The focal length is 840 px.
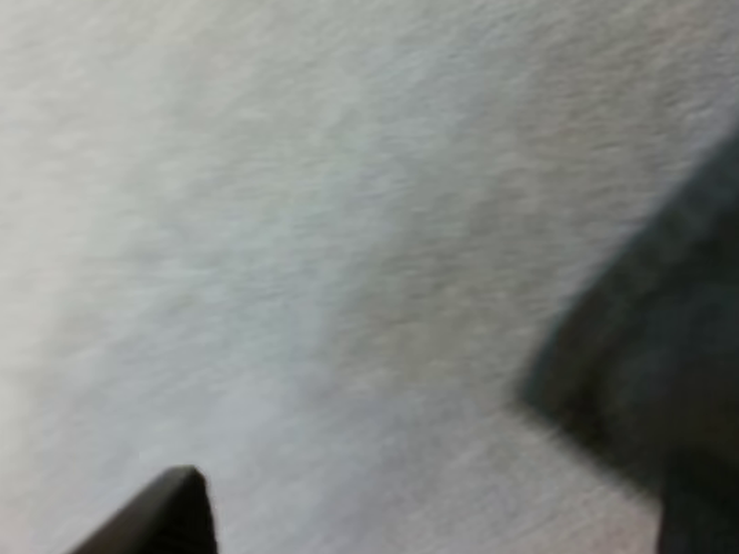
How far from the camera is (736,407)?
20.0 cm

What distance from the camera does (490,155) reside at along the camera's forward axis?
9.09 inches

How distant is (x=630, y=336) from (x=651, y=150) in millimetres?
47

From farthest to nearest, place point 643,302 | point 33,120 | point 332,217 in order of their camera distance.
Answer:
1. point 33,120
2. point 332,217
3. point 643,302

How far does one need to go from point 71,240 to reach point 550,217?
0.200 meters

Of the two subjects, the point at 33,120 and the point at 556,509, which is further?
the point at 33,120

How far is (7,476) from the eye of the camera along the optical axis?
1.240ft

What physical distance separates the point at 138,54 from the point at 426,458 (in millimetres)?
174

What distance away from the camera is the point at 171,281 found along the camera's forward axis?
30.6 cm

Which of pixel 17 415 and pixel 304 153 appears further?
pixel 17 415

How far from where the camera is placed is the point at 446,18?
0.771 ft

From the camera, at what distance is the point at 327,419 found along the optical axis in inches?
10.70

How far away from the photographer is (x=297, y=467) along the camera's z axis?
11.08 inches

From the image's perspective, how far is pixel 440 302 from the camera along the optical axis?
24.4 centimetres

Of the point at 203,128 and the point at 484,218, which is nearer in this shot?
the point at 484,218

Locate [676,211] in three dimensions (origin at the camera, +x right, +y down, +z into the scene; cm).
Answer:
(7.5, -1.6, 20.4)

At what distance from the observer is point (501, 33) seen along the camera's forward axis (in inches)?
8.90

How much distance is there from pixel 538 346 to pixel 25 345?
23.2cm

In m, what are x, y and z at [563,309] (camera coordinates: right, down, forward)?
(0.052, 0.009, 0.223)

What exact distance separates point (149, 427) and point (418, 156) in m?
0.155

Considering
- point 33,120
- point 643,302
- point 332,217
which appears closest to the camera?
point 643,302

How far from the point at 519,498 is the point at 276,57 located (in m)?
0.154

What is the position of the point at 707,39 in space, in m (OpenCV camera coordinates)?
(0.079, -0.056, 0.197)
